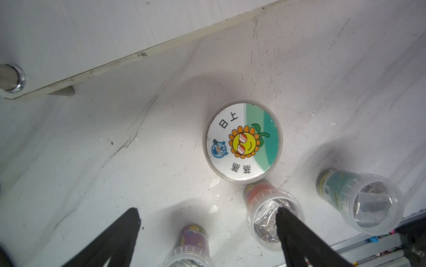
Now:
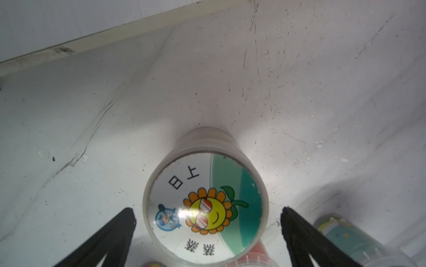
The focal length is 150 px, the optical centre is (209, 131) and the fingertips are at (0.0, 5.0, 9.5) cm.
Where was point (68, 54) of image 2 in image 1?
[142, 57]
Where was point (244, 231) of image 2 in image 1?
[268, 154]
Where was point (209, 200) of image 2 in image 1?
[245, 134]
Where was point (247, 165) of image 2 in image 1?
[266, 109]
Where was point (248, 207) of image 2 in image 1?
[270, 136]
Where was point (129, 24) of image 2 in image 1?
[185, 35]
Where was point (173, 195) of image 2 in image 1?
[222, 132]
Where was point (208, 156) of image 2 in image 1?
[242, 105]
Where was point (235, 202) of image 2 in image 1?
[261, 134]
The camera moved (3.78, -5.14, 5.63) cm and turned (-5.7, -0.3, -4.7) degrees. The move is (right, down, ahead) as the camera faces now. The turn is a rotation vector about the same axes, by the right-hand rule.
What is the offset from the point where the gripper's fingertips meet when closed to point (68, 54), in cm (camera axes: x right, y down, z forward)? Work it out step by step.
Same point in image 1: (142, 57)
Lens distortion: small
With the camera's turn undone = (142, 57) rotated by (5.7, 0.3, 4.7) degrees = (146, 32)
Disparity in x = 146 - 68 = 78 px
Pixels from centre = 146 - 209 = -63 px
Depth = (focal length · move right - pixels from centre · move ahead) / disparity = (150 · 3.78 - (-63) · 5.63) / 78 = (567 - (-354.69)) / 78 = 921.69 / 78 = 11.8 cm
Right of the camera ≈ -11.2 cm
Down from the camera ≈ -5.7 cm
From the fingertips = (right, down, depth) - fingertips = (-11.2, -5.7, 11.8) - (0.0, 5.0, 9.5) = (-11.2, -10.7, 2.3) cm
If I closed now, would that point be between the fingertips? no
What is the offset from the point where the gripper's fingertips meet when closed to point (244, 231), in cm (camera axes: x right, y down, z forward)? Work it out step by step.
Same point in image 1: (268, 154)
Lens distortion: small
With the camera's turn undone = (268, 154) rotated by (5.7, 0.3, 4.7) degrees = (267, 144)
Disparity in y = 144 - 231 = -87 px
Pixels from centre = 144 - 131 = 13 px
Depth = (focal length · move down - pixels from centre · move ahead) / disparity = (150 · (-5.14) - 13 · 5.63) / (-87) = (-771 - 73.19) / (-87) = -844.19 / (-87) = 9.7 cm
Right of the camera ≈ 2.3 cm
Down from the camera ≈ 6.1 cm
From the fingertips = (right, down, depth) - fingertips = (2.3, 6.1, 9.7) - (0.0, 5.0, 9.5) = (2.3, 1.1, 0.2) cm
If I closed now, would that point be between the fingertips? maybe
